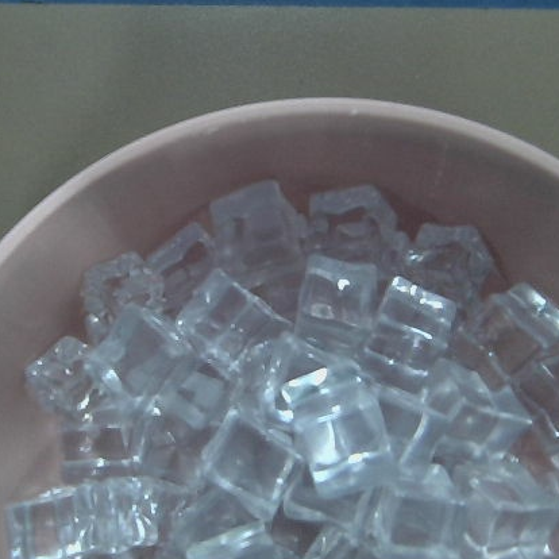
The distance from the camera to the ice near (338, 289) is 18.2 cm.
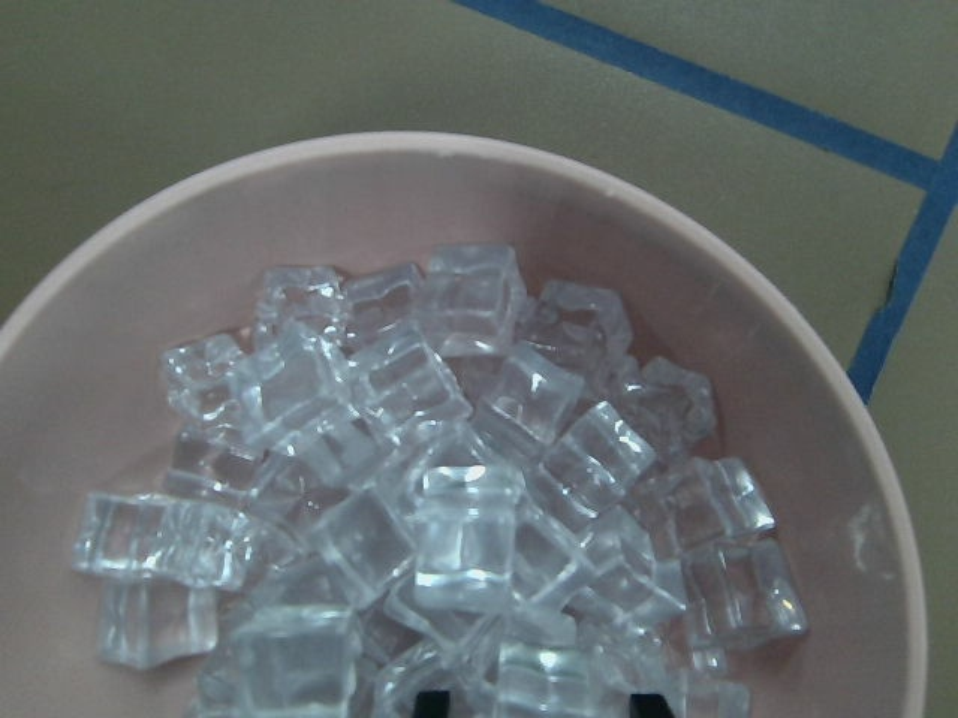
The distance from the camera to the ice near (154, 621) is 18.0 cm.
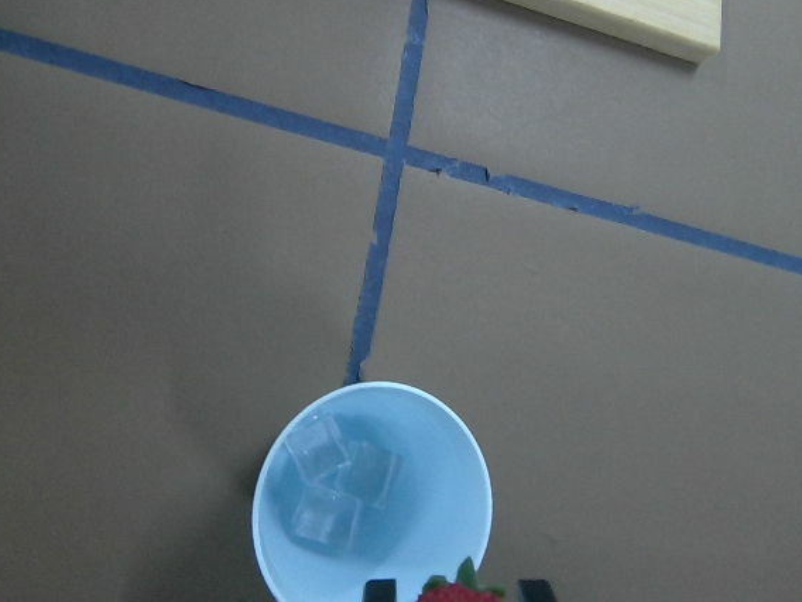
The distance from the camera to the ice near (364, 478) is 27.4 cm.
